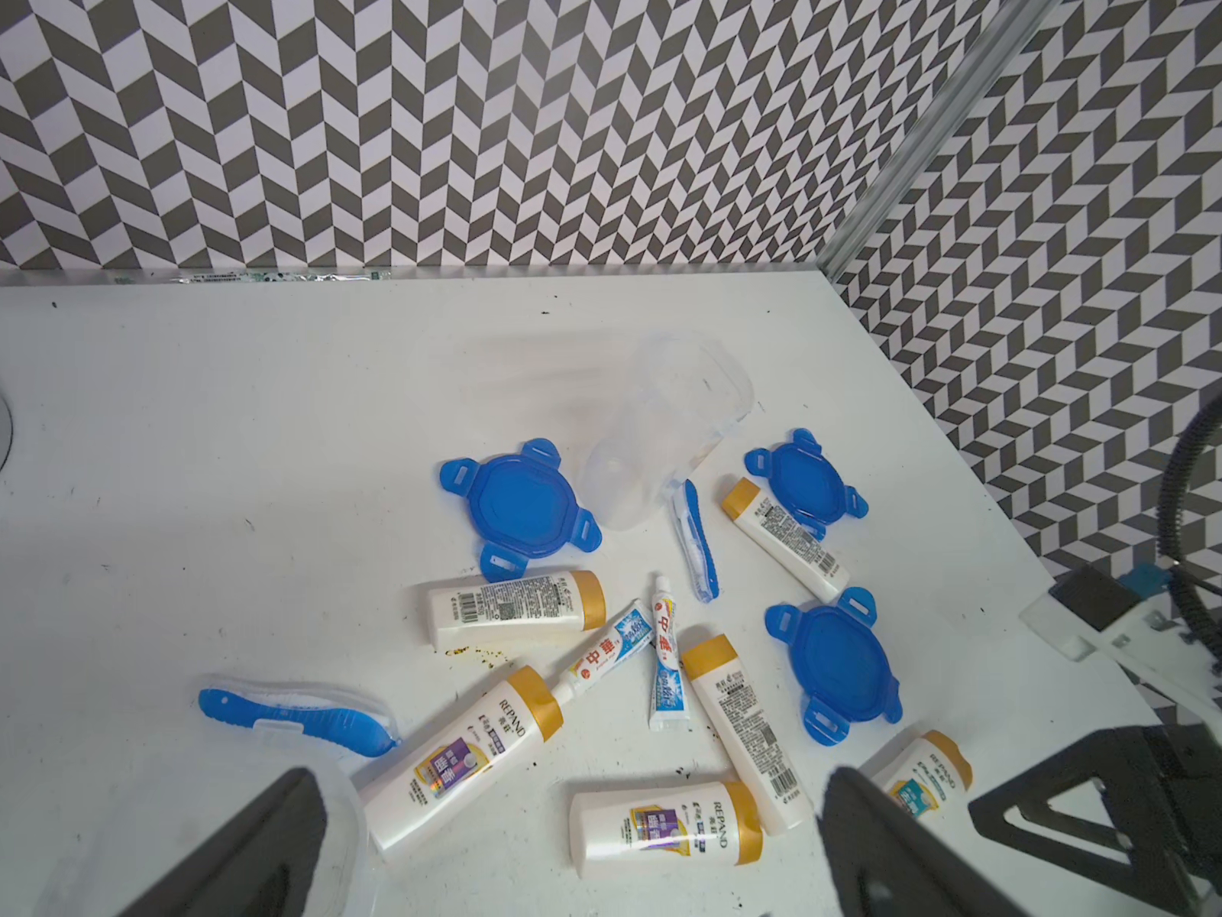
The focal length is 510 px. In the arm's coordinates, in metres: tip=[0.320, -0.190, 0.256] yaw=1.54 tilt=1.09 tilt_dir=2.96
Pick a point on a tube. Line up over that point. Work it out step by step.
Tube: pixel (713, 666)
Spot straight below the gripper: (429, 839)
Error right in the picture ≈ 0.187 m
Error up in the picture ≈ 0.100 m
Picture right, in the arm's axes = (cos(yaw), sin(yaw)) = (cos(1.54), sin(1.54)) = (0.031, 1.000)
Picture up, in the arm's axes = (-sin(yaw), cos(yaw)) = (-1.000, 0.031)
Move = error right × picture right + error up × picture up = 0.187 × (0.031, 1.000) + 0.100 × (-1.000, 0.031) = (-0.094, 0.190) m
Target = tip + move = (0.320, -0.190) + (-0.094, 0.190) = (0.226, 0.000) m
Distance to move = √((-0.094)² + 0.190²) = 0.212 m
Lined up already (within 0.02 m)? 0.212 ≥ 0.02, so no
